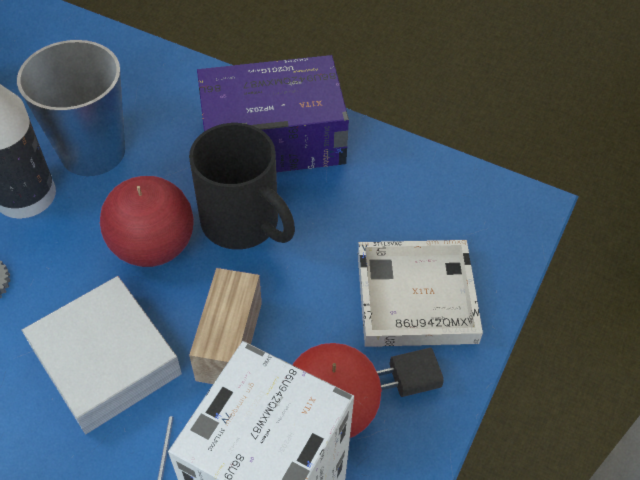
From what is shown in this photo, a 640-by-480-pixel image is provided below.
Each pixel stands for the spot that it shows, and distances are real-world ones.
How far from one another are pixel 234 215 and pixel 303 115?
0.123m

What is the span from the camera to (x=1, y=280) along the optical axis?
720mm

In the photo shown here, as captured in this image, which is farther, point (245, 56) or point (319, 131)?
point (245, 56)

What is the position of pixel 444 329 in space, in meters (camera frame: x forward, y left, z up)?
(0.685, -0.103, -0.074)

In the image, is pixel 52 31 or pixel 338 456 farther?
pixel 52 31

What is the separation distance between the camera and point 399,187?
797mm

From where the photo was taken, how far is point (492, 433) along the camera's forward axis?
4.242ft

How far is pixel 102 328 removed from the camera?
0.666 m

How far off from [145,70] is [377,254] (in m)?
0.340

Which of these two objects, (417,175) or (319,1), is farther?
(319,1)

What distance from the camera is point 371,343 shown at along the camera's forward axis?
69.1 centimetres

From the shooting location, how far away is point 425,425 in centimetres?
65.5

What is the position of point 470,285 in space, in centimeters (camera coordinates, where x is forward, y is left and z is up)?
(71.1, -12.9, -3.9)

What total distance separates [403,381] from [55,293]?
31.1 centimetres

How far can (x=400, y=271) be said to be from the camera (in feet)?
2.416

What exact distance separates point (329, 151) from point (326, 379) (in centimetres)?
26.7

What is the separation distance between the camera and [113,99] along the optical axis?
737mm
